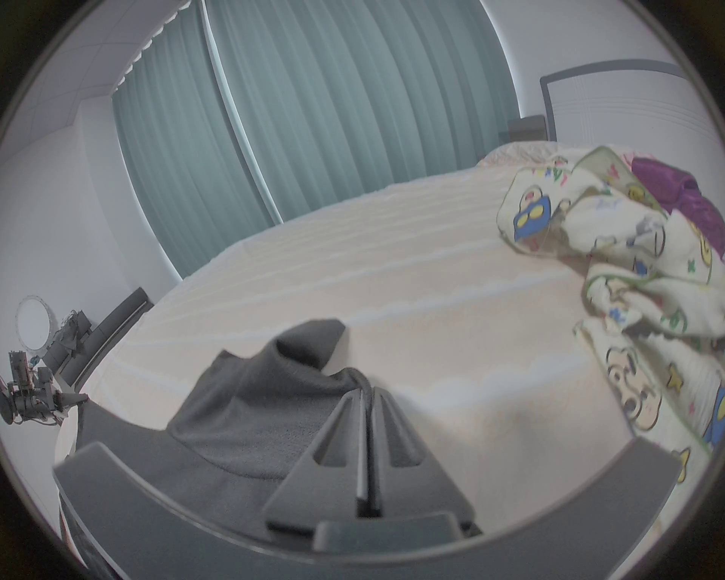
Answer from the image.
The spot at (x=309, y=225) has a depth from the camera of 62 centimeters.
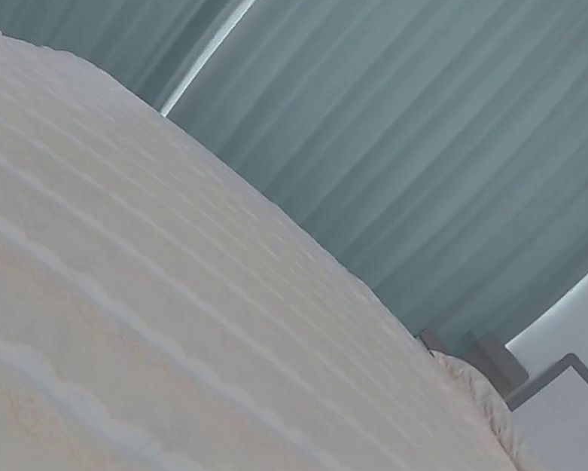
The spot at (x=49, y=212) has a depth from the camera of 23 centimeters.
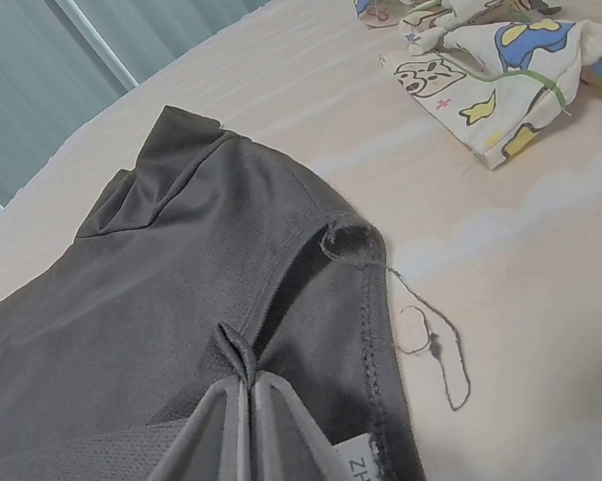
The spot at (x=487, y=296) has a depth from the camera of 10 centimeters.
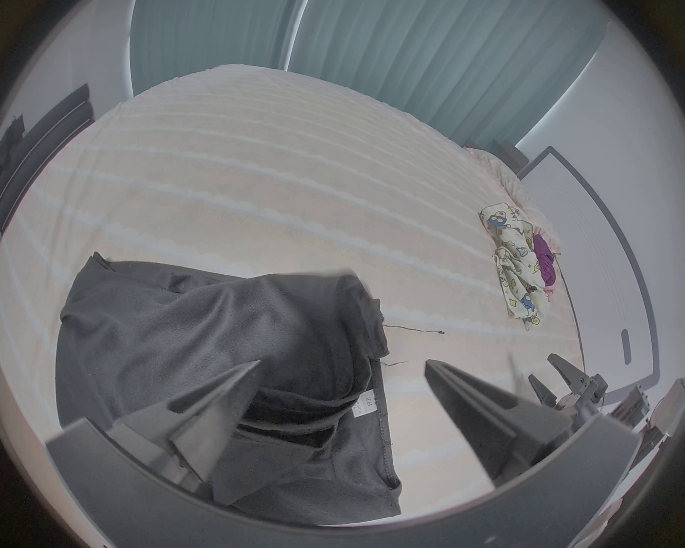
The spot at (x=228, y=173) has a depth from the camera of 21 centimeters.
